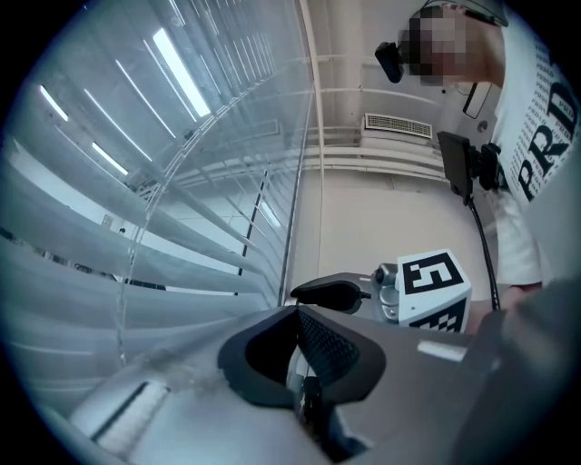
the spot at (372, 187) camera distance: 1.8 m.
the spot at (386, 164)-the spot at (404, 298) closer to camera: The spot at (404, 298).
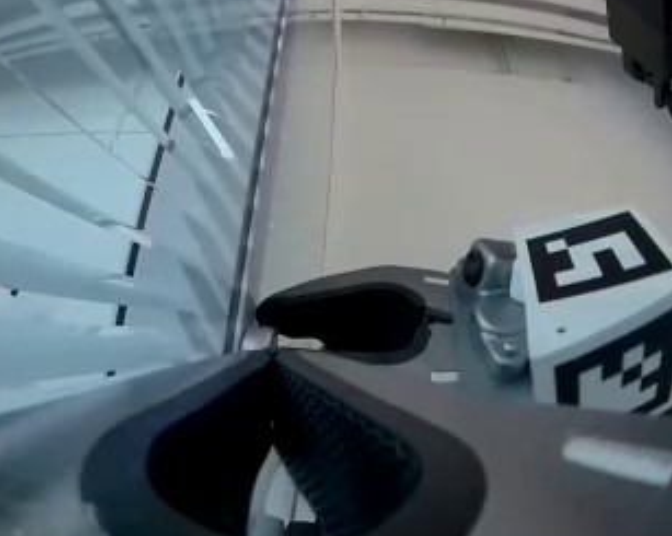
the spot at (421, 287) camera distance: 0.2 m.
